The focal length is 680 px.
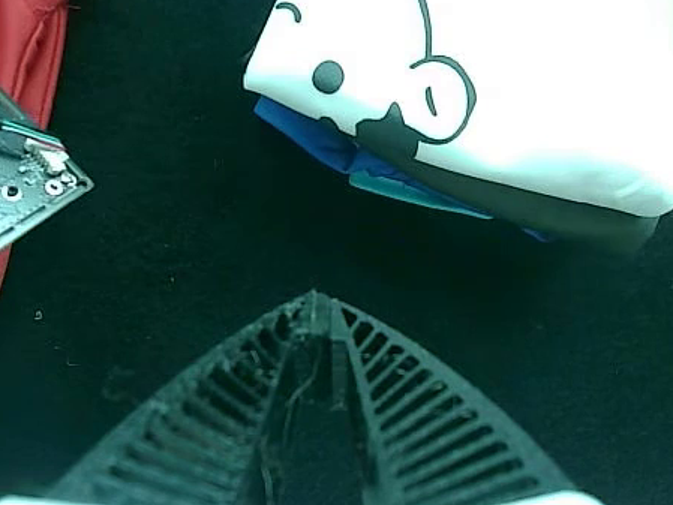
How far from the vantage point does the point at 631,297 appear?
317mm

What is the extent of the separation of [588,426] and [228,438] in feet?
0.874

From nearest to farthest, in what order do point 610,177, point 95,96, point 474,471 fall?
point 474,471, point 610,177, point 95,96

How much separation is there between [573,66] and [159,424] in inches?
7.05

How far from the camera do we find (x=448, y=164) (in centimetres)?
22.5

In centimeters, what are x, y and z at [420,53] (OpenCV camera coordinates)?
(2.7, -6.4, 21.6)

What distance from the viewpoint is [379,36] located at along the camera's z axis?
214 millimetres

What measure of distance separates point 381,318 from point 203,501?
21.6cm

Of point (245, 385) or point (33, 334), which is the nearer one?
point (245, 385)

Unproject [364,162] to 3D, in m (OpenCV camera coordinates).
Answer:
(0.011, -0.034, 0.252)

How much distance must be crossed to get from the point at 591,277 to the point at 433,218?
8.1 cm

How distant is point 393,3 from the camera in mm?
214

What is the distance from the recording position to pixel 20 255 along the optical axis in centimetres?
27.2

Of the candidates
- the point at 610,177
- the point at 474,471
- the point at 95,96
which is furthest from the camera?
the point at 95,96

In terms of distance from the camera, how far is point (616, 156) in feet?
0.716

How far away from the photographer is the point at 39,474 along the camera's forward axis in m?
0.282

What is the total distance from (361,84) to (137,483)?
0.511 ft

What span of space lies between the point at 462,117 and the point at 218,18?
0.383 ft

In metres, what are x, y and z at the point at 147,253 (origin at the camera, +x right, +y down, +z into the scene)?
(-0.077, 0.000, 0.279)

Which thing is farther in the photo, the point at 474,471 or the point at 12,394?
the point at 12,394

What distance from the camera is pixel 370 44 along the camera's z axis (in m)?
0.214

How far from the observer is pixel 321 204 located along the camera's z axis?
28.7 cm
